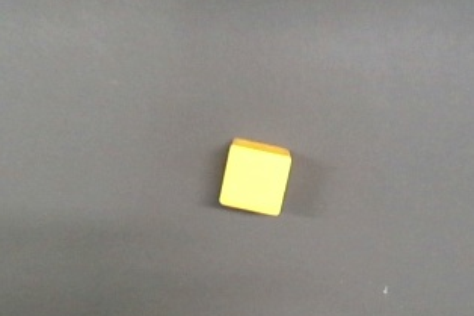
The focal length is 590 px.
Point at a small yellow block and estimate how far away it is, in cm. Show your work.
Pixel: (258, 168)
Opposite edges: (248, 211), (262, 144)
Size in the image = sqrt((262 - 248)**2 + (211 - 144)**2) = 68 px
Actual size ~ 5.5 cm
Distance = focal length * actual size / size in the image = 590 * 5.5 / 68 = 47.7 cm
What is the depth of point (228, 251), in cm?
53.9
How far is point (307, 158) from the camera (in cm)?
52.0
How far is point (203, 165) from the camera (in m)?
0.524
